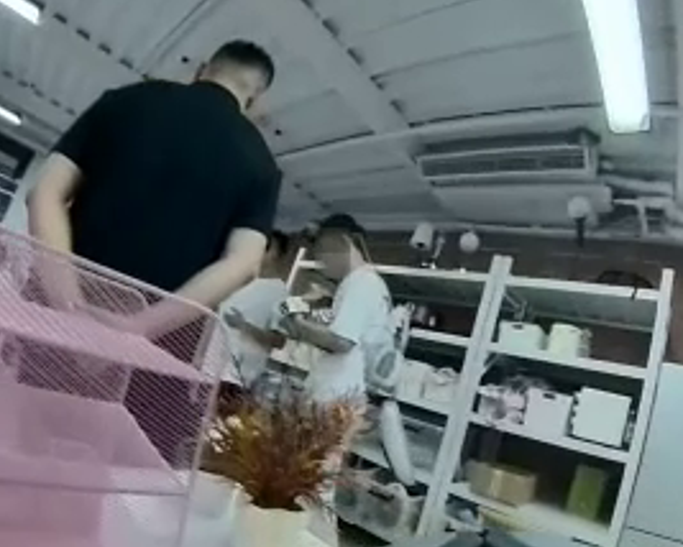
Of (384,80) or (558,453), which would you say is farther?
(384,80)

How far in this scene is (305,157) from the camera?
3.742 metres

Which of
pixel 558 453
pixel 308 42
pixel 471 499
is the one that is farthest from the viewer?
pixel 308 42

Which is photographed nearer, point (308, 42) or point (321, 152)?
point (308, 42)

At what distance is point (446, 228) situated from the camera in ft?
11.770

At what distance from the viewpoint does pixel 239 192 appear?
999mm

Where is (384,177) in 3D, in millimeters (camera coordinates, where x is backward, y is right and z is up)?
(-3848, 395, 942)

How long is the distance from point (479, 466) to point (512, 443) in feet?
2.026

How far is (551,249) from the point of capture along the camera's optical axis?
279.0cm

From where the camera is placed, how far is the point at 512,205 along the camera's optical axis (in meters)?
2.807

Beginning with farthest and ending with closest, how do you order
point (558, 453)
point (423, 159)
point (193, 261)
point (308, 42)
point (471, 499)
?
point (423, 159)
point (308, 42)
point (558, 453)
point (471, 499)
point (193, 261)

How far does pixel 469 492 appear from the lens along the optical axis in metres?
1.776

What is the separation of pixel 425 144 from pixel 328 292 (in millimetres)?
1423

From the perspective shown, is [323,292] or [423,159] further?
[323,292]

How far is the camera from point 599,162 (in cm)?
229.7

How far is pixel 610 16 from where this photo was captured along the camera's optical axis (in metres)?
1.110

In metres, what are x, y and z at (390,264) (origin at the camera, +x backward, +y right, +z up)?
(-3.881, 0.469, 0.095)

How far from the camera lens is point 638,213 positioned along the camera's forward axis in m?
2.168

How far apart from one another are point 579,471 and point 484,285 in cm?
131.0

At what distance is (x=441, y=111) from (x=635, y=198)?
147.9cm

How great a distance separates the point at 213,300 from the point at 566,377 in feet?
6.843

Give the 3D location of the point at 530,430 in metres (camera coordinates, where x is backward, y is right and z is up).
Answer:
(-1.730, 0.962, -0.822)

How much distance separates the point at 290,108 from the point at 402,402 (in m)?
2.579
